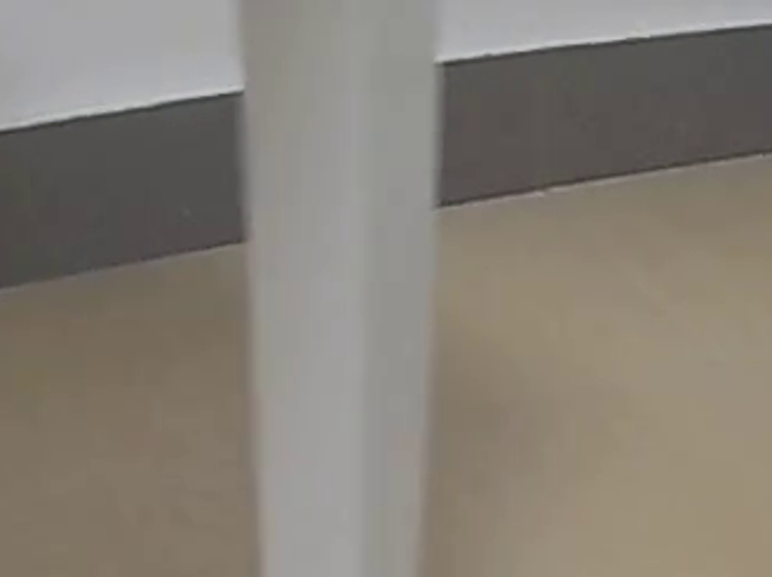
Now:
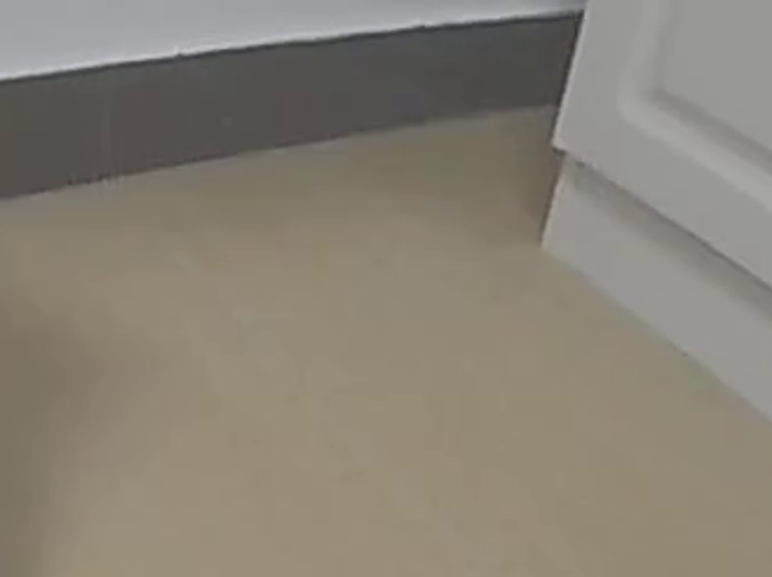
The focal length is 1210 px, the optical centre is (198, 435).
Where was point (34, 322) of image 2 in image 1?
[468, 350]
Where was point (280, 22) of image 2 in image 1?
[746, 3]
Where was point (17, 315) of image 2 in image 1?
[438, 344]
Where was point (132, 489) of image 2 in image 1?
[587, 569]
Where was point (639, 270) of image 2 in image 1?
out of view
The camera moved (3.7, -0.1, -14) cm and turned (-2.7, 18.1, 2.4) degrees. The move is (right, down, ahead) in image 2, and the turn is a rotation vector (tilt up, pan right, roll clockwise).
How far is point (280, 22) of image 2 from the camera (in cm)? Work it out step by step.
Match in image 1: (746, 3)
Lens distortion: too large to triangulate
Estimated depth ≈ 89.9 cm
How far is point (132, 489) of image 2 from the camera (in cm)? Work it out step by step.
Match in image 1: (587, 569)
Lens distortion: too large to triangulate
Estimated depth ≈ 63.7 cm
